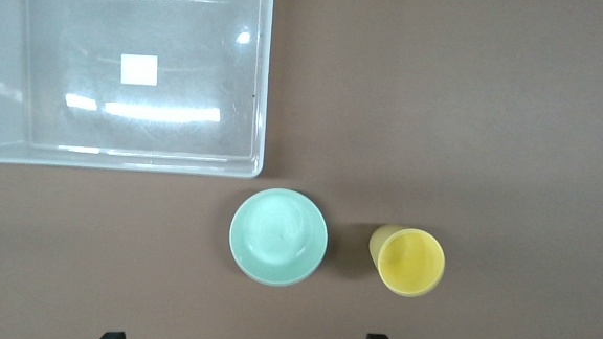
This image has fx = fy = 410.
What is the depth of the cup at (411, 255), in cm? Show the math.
True size: about 8.3 cm
Edges: (379, 272), (438, 242)
Apparent size = sqrt((438 - 379)^2 + (272 - 242)^2) = 66 px
Distance = focal length * true size / apparent size = 410 * 8.3 / 66 = 51.6 cm
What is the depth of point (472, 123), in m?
0.520
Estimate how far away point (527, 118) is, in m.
0.519
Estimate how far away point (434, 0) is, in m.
0.498
